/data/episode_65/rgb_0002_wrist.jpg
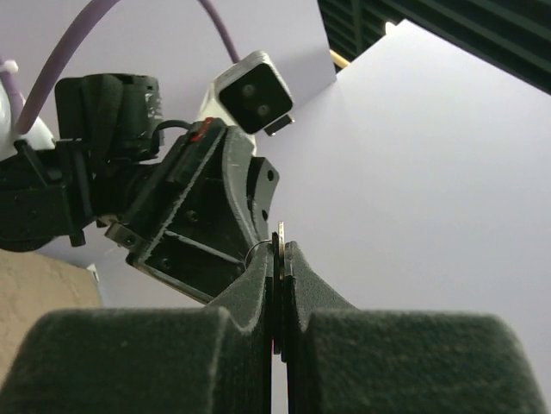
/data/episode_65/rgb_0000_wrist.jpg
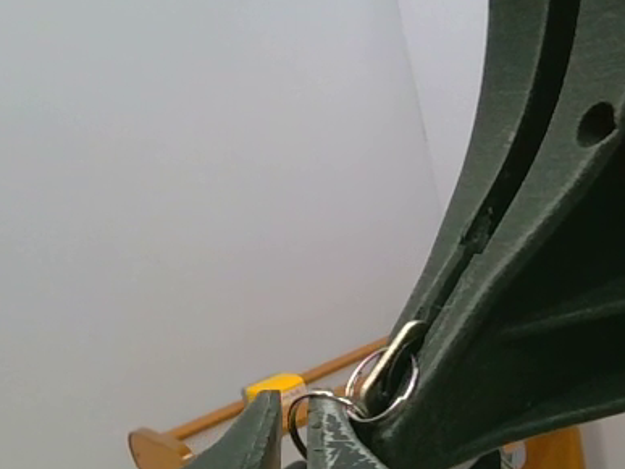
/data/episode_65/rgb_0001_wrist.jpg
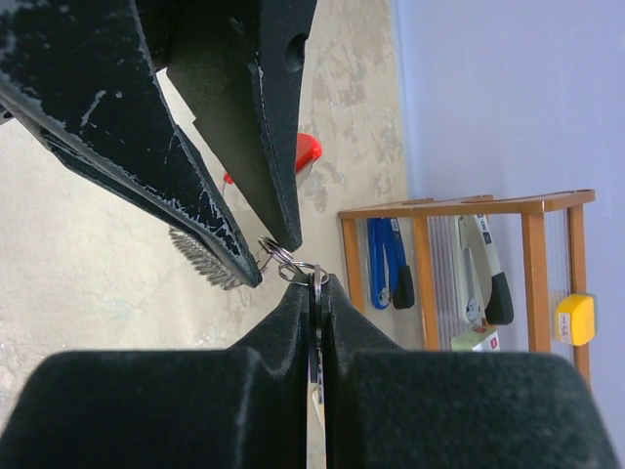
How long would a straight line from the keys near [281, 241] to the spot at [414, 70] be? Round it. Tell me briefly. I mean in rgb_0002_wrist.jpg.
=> Around 99 cm, point to point.
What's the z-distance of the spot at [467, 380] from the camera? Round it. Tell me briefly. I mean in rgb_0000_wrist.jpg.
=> 13 cm or so.
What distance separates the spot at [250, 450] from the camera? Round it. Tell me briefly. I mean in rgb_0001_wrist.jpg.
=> That's 3 cm.
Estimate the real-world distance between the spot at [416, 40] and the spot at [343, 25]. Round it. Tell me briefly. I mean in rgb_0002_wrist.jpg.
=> Looks like 318 cm.
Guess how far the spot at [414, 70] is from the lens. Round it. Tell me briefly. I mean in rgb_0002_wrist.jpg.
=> Roughly 95 cm from the viewpoint.
